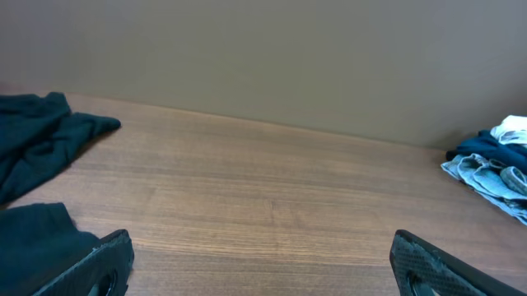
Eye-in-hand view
Question: lateral offset of the dark garment at pixel (44, 132) from the gripper fingers? Tell me briefly.
Answer: Roughly 32.3 cm left.

Question: What forward advance puts the fingertips level with the dark garment at pixel (44, 132)? Tell me briefly.
Answer: 28.9 cm ahead.

